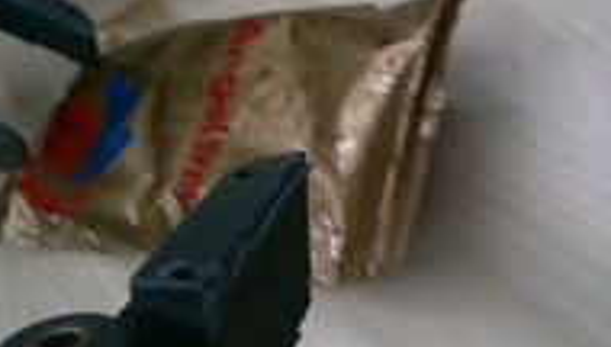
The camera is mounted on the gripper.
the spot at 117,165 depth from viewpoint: 9.9 inches
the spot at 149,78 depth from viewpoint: 10.3 inches
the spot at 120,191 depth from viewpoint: 9.7 inches
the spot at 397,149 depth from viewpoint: 7.1 inches
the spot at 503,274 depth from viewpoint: 7.2 inches
